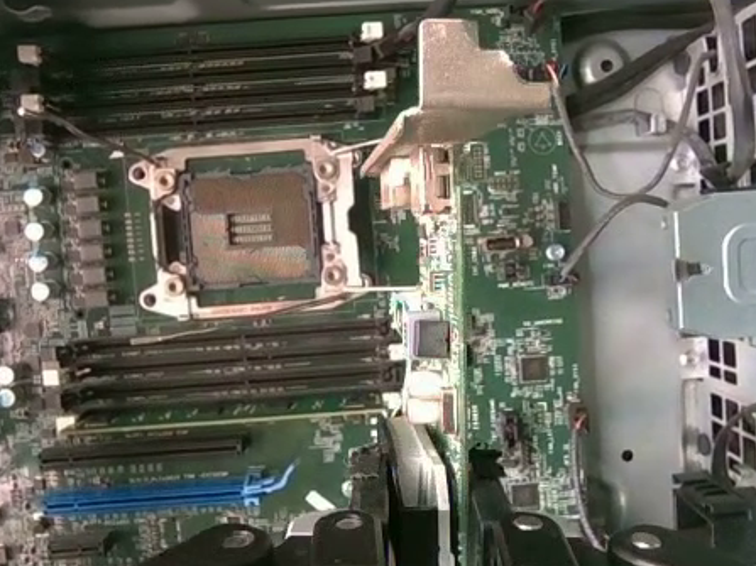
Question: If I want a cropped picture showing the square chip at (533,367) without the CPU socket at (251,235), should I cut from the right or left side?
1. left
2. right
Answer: 1. left

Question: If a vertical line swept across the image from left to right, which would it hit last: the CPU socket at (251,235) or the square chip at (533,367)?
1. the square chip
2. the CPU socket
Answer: 1. the square chip

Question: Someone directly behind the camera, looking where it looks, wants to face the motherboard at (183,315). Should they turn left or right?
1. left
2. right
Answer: 1. left

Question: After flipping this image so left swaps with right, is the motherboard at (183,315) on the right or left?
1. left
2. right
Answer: 2. right

